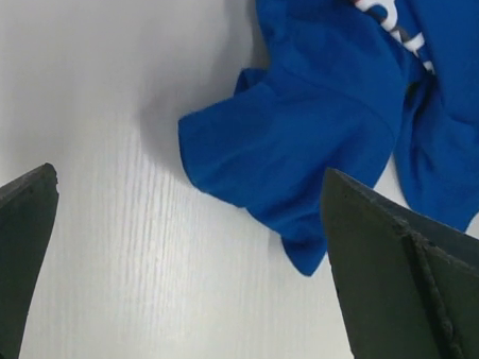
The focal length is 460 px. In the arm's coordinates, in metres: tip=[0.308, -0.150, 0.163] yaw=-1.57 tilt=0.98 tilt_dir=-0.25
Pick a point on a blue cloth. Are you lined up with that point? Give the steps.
Blue cloth: at (396, 78)
Spot straight below the gripper: (103, 160)
Offset right in the picture: about 0.183 m
Offset up in the picture: about 0.057 m
Picture right, in the arm's axes = (cos(yaw), sin(yaw)) = (cos(-1.57), sin(-1.57)) = (0.001, -1.000)
Picture up, in the arm's axes = (-sin(yaw), cos(yaw)) = (1.000, 0.001)
Move = offset right * picture right + offset up * picture up = 0.183 * (0.001, -1.000) + 0.057 * (1.000, 0.001) = (0.057, -0.183) m
Goal = tip + move = (0.308, -0.150) + (0.057, -0.183) = (0.365, -0.333) m
Length of the move = sqrt(0.057^2 + (-0.183)^2) = 0.192 m
Lined up (within 0.02 m)? 0.192 >= 0.02, so no
